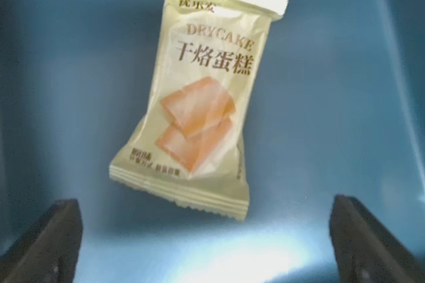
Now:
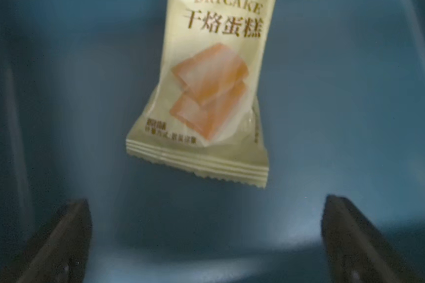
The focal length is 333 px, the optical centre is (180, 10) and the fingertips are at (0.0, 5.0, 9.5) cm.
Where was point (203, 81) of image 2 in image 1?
[191, 113]
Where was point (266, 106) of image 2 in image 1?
[250, 139]
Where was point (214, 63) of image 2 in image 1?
[202, 97]
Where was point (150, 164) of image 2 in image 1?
[132, 190]
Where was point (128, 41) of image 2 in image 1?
[117, 60]
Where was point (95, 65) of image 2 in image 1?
[81, 80]
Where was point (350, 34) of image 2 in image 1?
[333, 69]
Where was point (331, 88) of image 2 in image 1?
[311, 120]
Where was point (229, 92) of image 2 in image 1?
[215, 127]
